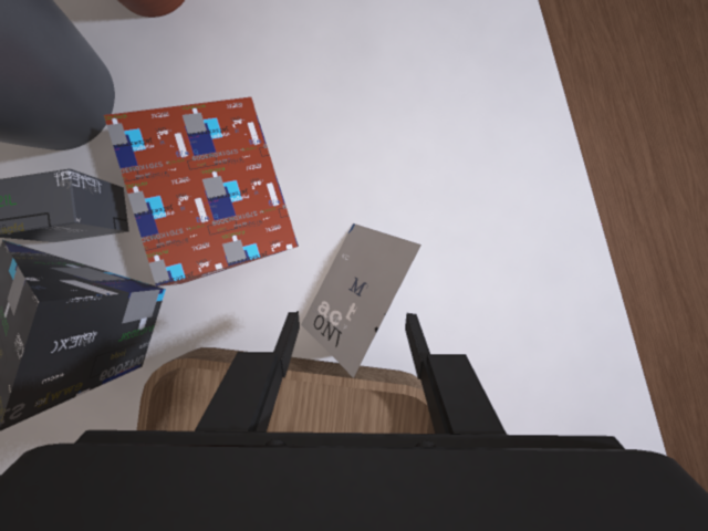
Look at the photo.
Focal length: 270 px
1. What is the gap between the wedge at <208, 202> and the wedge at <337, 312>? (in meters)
0.030 m
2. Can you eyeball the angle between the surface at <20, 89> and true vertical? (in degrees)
7°
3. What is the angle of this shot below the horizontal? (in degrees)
89°
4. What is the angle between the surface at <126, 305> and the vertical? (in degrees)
0°
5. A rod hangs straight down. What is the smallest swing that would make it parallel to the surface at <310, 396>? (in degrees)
90°
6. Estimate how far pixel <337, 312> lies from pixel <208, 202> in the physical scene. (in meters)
0.125 m
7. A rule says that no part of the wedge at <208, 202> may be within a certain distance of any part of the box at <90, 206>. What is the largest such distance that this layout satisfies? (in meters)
0.021 m
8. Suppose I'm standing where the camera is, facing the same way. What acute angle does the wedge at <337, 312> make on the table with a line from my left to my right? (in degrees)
63°
